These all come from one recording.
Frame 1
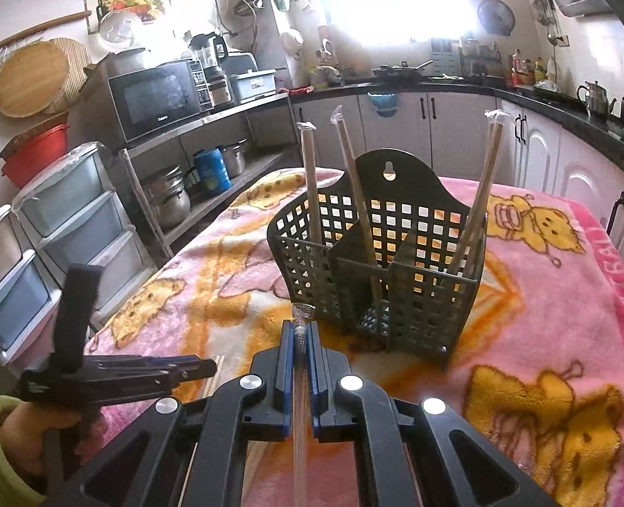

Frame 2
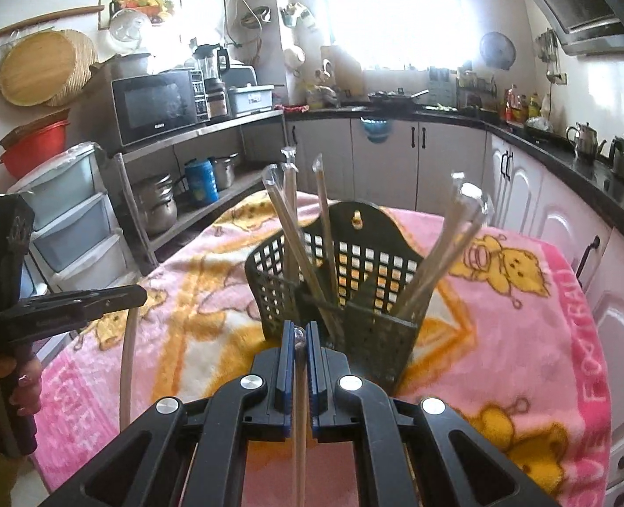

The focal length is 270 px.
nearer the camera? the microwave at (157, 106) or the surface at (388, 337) The surface at (388, 337)
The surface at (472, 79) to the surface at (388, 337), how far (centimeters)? 204 centimetres
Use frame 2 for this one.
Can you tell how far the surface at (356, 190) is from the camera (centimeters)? 172 centimetres
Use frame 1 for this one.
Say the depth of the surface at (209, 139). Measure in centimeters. 146 centimetres
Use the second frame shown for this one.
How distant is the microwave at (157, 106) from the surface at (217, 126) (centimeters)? 33 centimetres
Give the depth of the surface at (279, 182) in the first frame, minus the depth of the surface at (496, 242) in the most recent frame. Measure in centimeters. 16 centimetres
